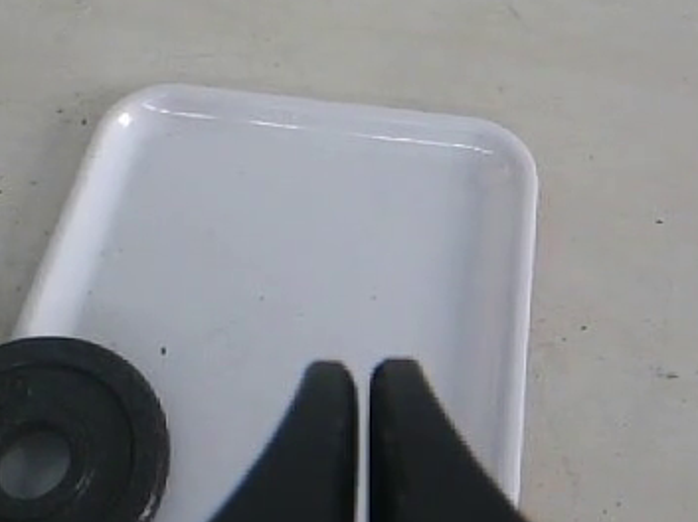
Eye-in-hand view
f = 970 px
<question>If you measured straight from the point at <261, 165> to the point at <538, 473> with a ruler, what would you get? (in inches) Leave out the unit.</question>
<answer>6.9</answer>
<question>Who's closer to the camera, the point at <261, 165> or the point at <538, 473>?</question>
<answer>point at <538, 473></answer>
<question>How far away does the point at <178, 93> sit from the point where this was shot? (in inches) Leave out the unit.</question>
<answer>17.5</answer>
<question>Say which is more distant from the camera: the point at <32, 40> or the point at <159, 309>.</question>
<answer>point at <32, 40></answer>
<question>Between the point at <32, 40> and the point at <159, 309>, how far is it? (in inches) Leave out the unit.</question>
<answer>6.6</answer>
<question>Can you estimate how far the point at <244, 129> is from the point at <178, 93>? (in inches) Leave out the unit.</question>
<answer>1.4</answer>
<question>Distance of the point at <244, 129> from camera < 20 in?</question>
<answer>yes</answer>
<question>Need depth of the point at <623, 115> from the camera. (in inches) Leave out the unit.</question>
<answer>17.0</answer>
